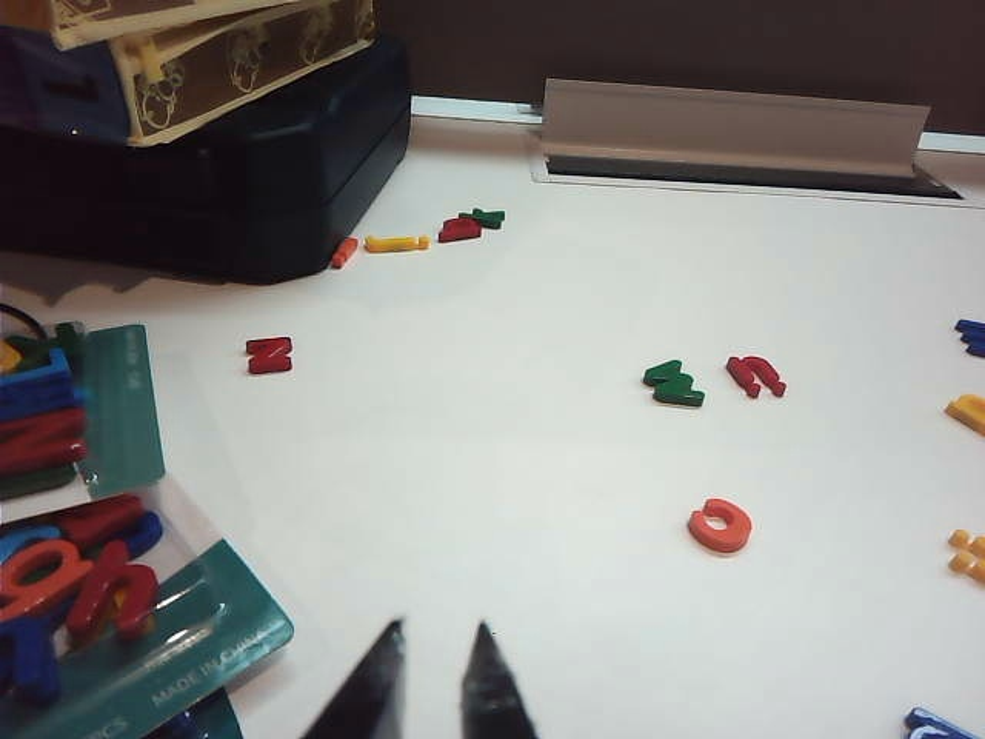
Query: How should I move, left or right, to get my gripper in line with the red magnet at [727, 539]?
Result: Right, as far as I can tell.
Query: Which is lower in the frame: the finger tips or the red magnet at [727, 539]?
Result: The finger tips are lower in the frame.
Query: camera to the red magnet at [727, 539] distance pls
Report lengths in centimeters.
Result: Close to 27.4 cm.
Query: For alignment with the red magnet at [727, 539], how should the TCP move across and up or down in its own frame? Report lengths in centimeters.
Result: Move 9.5 cm right and 11.1 cm down.
